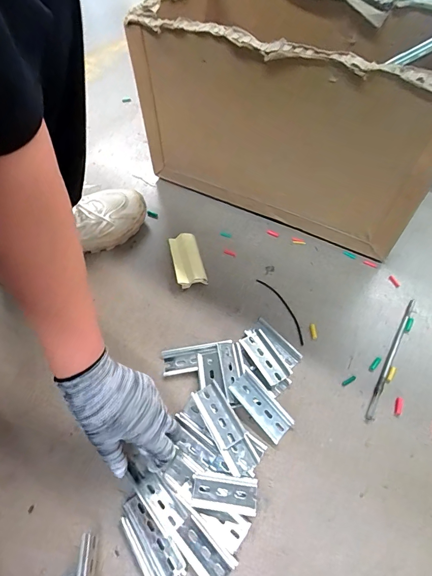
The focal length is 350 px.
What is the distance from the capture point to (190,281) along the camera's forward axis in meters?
0.536

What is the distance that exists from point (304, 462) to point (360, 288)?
0.266m

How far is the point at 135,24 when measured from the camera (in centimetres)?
45.5

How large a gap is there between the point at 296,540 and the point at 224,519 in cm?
7.8

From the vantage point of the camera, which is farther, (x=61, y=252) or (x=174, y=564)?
(x=174, y=564)

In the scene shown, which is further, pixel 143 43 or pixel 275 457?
pixel 143 43

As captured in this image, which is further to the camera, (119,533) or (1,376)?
(1,376)

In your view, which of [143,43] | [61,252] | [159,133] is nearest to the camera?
[61,252]

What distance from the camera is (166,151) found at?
2.018ft

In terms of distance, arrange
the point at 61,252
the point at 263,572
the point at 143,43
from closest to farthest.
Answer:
the point at 61,252, the point at 263,572, the point at 143,43

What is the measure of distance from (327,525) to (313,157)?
1.473 ft

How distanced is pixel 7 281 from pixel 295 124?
0.389 m

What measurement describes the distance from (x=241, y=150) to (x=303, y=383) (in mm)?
354

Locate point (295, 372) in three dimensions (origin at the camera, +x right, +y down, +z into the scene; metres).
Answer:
(0.105, 0.113, 0.468)

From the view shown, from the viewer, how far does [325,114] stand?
43.5cm

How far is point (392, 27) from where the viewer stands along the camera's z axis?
20.58 inches

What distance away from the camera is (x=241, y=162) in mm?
555

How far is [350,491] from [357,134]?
1.384 feet

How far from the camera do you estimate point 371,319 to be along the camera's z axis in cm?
50.5

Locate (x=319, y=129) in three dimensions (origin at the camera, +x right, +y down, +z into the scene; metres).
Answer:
(0.134, -0.204, 0.452)

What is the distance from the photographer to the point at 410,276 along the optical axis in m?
0.540

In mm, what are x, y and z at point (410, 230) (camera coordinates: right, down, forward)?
(334, -98, 603)

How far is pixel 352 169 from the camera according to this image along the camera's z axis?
46.6 centimetres
